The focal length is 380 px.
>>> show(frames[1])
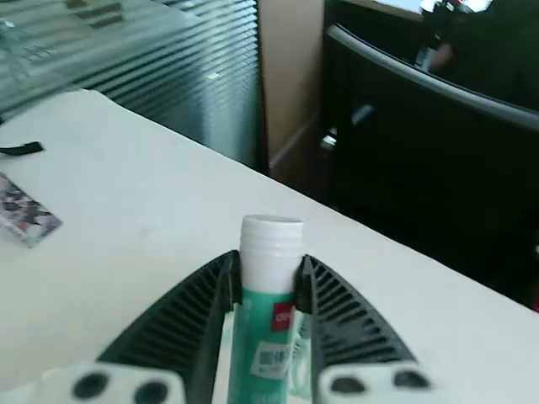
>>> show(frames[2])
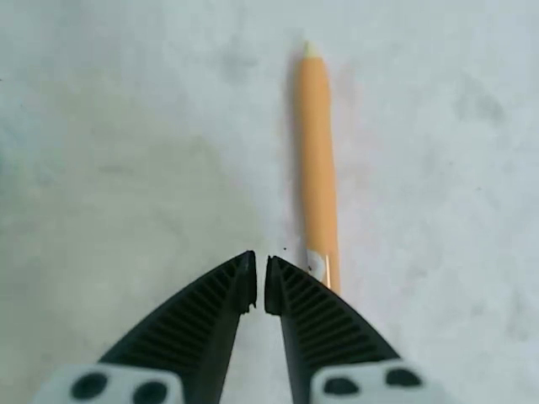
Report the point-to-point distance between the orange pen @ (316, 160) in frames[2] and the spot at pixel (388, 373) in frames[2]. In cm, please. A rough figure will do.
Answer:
Approx. 8 centimeters.
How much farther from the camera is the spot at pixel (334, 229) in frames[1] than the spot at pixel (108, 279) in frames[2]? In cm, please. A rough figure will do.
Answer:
43 centimeters.
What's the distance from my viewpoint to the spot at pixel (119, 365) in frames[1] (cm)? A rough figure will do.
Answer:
Approx. 8 centimeters.
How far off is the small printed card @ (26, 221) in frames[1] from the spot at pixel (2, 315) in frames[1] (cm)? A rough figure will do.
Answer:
Approx. 12 centimeters.
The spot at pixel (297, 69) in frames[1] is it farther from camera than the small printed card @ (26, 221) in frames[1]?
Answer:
Yes.
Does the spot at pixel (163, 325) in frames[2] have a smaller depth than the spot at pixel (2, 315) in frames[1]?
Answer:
Yes.
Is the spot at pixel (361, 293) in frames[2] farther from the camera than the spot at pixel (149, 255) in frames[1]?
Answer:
No.
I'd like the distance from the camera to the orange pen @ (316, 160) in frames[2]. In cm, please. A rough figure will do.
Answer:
Approx. 14 centimeters.
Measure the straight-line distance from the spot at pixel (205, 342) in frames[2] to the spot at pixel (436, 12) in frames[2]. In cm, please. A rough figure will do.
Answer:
Approx. 13 centimeters.
